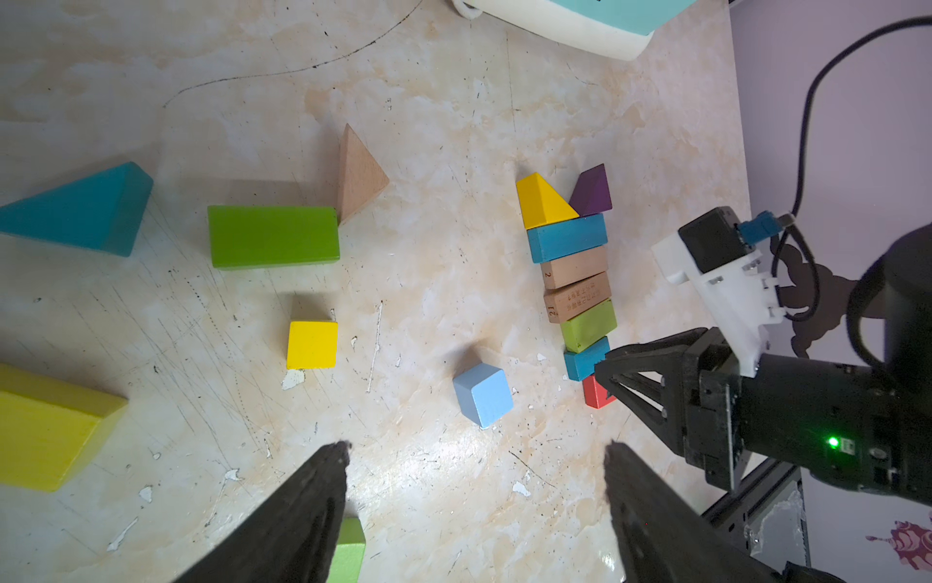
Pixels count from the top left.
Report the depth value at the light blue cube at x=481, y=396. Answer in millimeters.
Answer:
230 mm from the camera.
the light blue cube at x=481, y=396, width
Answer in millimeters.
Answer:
Roughly 40 mm.
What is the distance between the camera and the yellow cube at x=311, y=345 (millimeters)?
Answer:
I'd say 183 mm.
